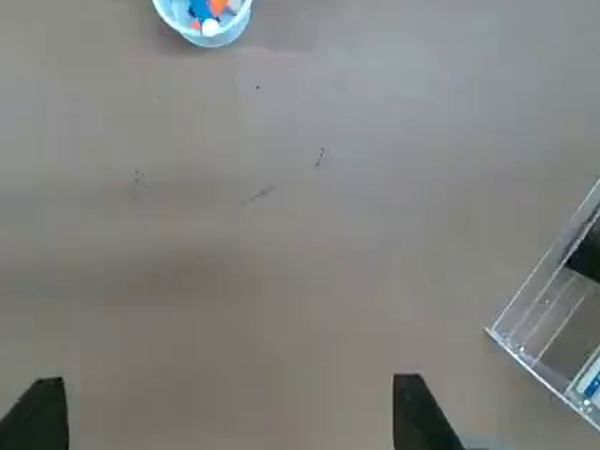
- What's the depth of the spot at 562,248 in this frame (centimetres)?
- about 61.8 centimeters
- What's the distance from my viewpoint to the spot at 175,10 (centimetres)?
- about 49.0 centimeters
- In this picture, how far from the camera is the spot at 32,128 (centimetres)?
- about 56.4 centimeters
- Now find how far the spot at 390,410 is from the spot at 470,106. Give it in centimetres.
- about 34.4 centimeters
